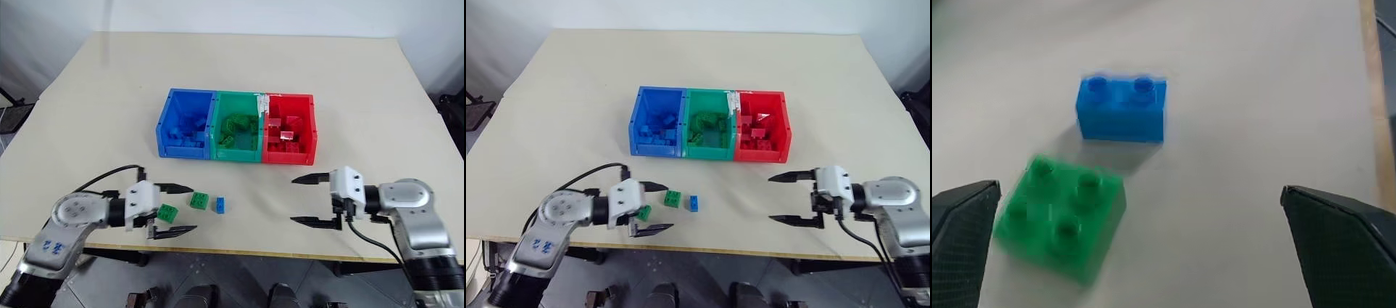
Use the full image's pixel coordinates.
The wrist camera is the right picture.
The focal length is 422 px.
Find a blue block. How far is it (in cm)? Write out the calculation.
Location: (1121, 109)
Opposite edges: (1076, 107), (1164, 110)
Apparent size = sqrt((1164 - 1076)**2 + (110 - 107)**2) = 88 px
Real size ~ 3.2 cm
Depth = focal length * real size / apparent size = 422 * 3.2 / 88 = 15.3 cm
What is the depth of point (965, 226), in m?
0.078
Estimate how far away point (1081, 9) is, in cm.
20.7
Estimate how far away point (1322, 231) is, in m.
0.084
